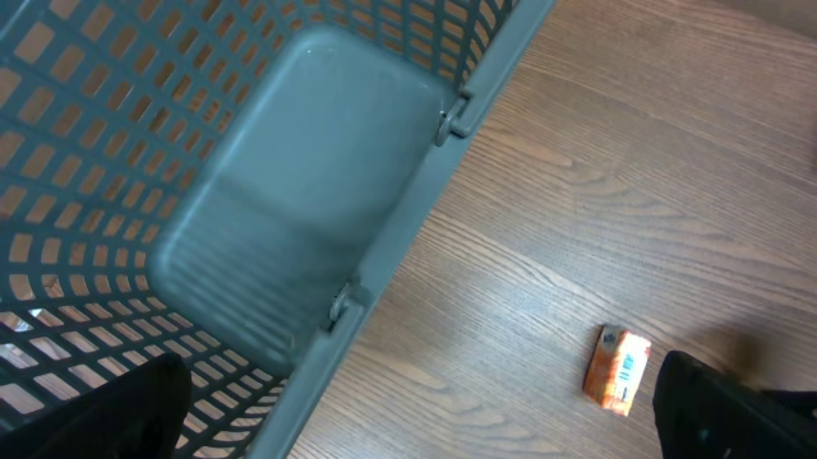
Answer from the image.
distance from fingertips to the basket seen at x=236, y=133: 44.8cm
